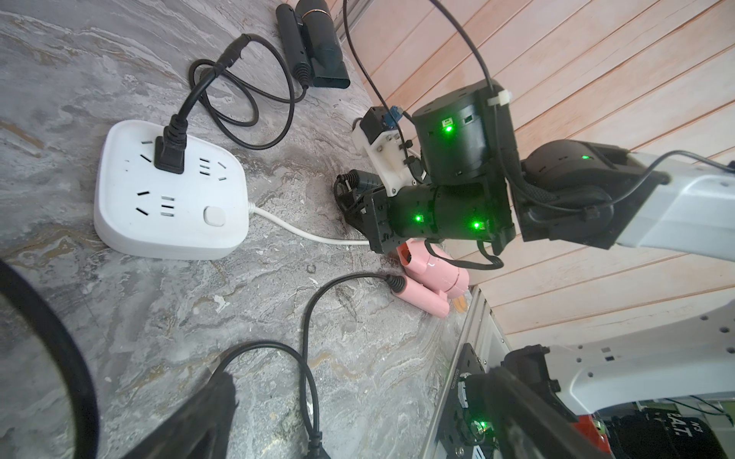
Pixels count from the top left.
What's the planar correction from the current tool axis to the white power strip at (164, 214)? Use cm.
14.0 to the left / 1.7 up

In the approach direction, what's the distance between the fingertips and the white power strip? Use cm. Just the number.
10.8

